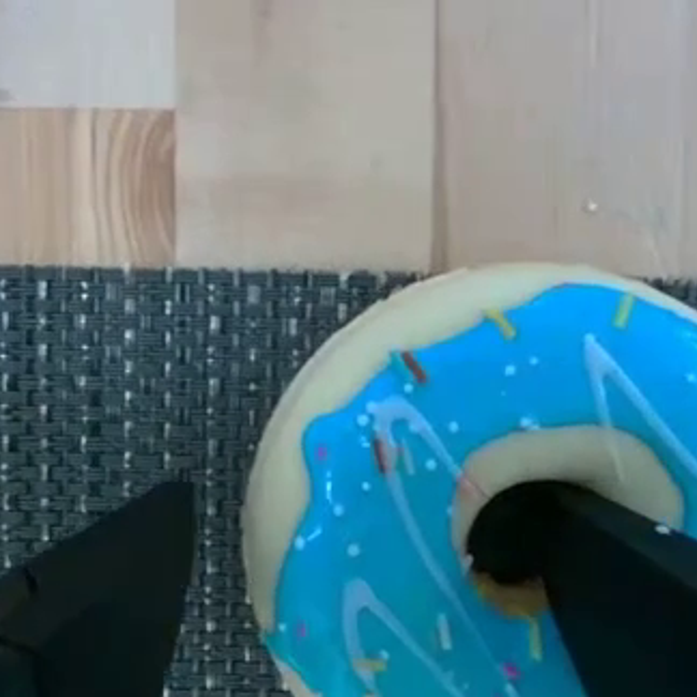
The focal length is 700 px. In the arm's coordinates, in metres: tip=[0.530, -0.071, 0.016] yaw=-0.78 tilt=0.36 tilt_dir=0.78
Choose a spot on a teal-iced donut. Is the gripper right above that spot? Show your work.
Teal-iced donut: at (538, 506)
Spot straight below the gripper: (370, 516)
Gap right in the picture ≈ 0.024 m
Gap up in the picture ≈ 0.003 m
Picture right, in the arm's axes = (cos(yaw), sin(yaw)) = (cos(-0.78), sin(-0.78)) = (0.711, -0.703)
Picture up, in the arm's axes = (-sin(yaw), cos(yaw)) = (0.703, 0.711)
Move = gap right * picture right + gap up * picture up = 0.024 * (0.711, -0.703) + 0.003 * (0.703, 0.711) = (0.019, -0.015) m
Goal = tip + move = (0.530, -0.071) + (0.019, -0.015) = (0.549, -0.086) m
Length of the move = sqrt(0.019^2 + (-0.015)^2) = 0.024 m
Lined up (within 0.02 m)? 0.024 >= 0.02, so no
